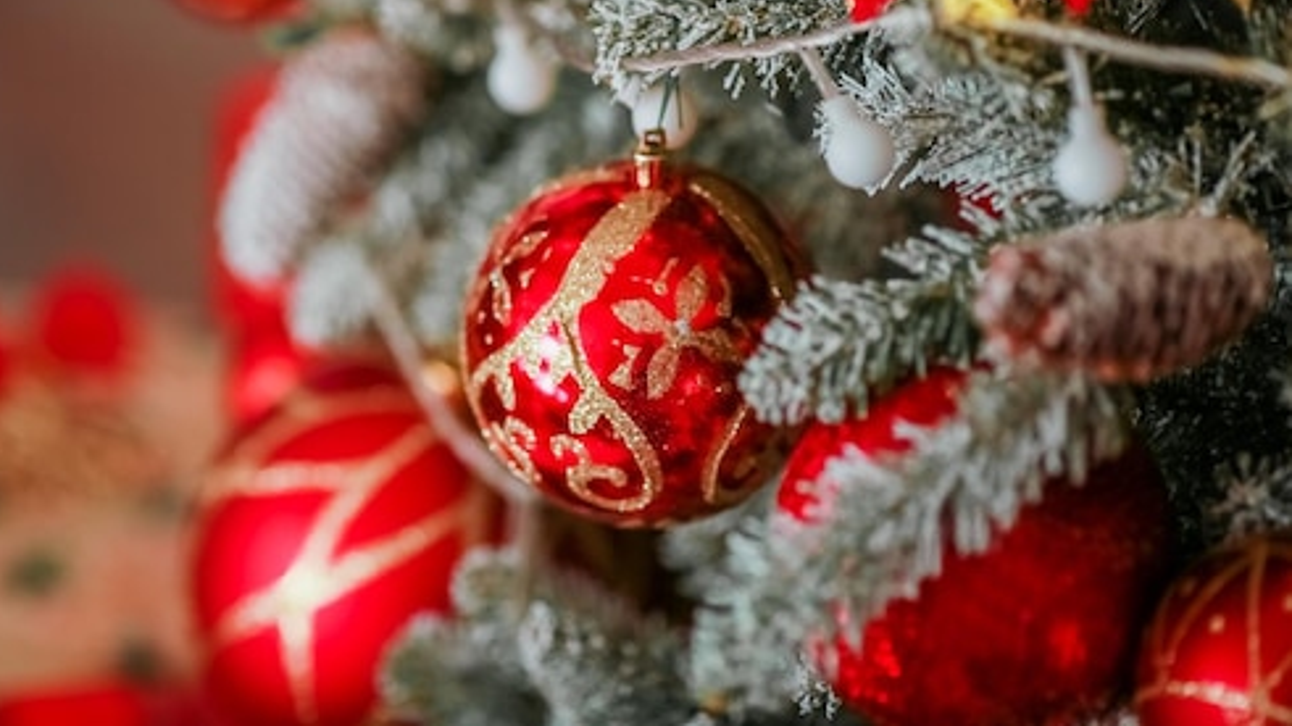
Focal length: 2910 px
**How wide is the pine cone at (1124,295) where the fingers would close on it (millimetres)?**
33 millimetres

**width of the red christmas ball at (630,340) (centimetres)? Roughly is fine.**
9 centimetres

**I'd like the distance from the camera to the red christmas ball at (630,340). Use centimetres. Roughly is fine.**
71 centimetres

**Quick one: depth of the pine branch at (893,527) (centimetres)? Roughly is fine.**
64 centimetres

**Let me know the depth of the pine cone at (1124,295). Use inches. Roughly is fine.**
24 inches

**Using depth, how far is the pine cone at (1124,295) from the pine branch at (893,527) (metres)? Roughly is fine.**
0.08 metres

